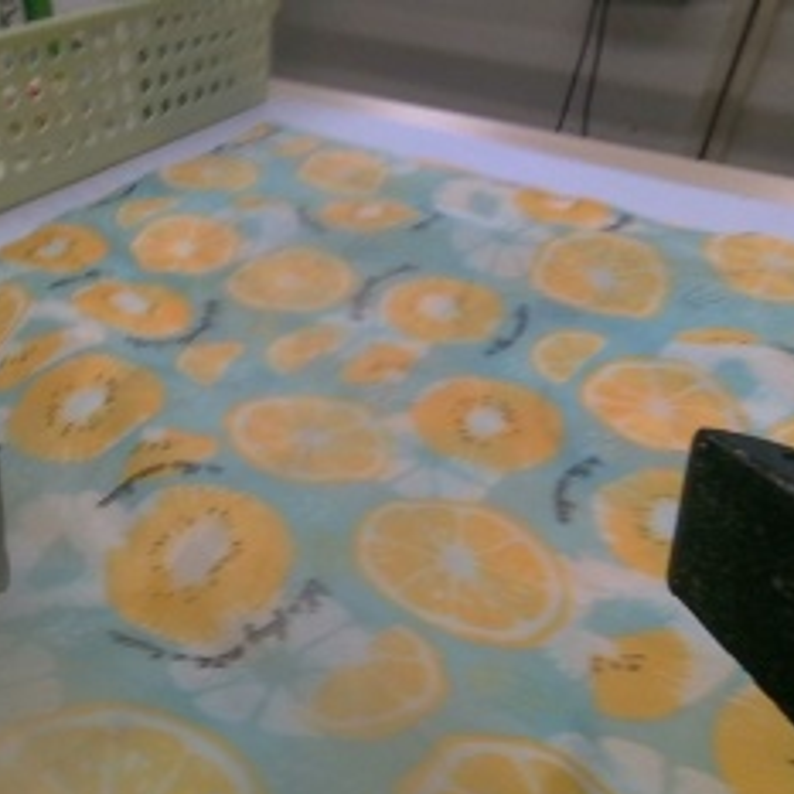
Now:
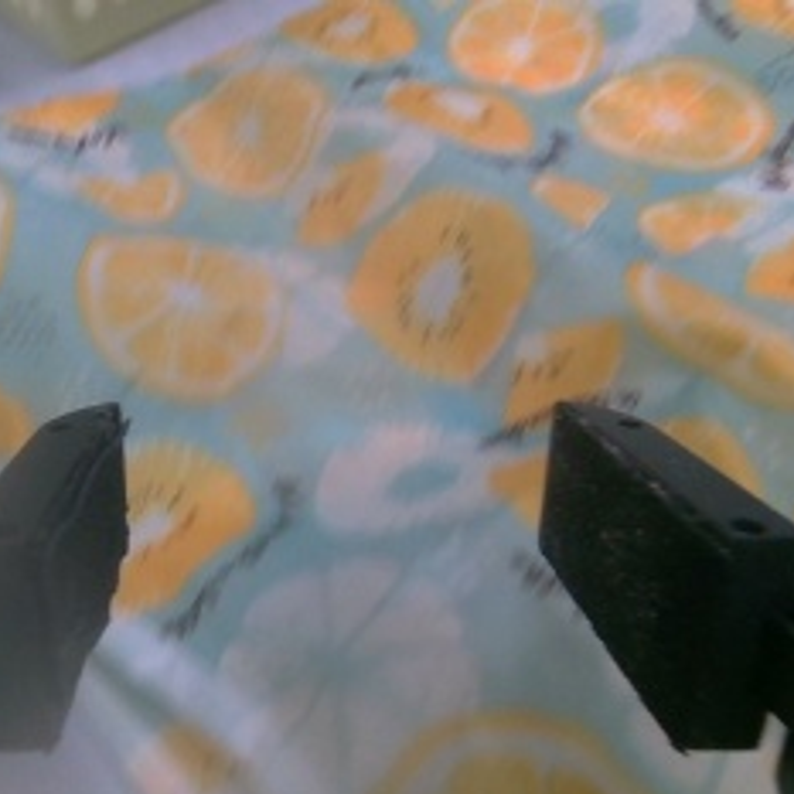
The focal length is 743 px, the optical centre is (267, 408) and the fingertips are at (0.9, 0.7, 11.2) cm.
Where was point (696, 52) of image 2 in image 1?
[303, 242]
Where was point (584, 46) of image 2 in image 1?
[228, 244]
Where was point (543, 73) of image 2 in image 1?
[201, 260]
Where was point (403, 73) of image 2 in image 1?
[94, 275]
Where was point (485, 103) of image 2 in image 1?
[153, 299]
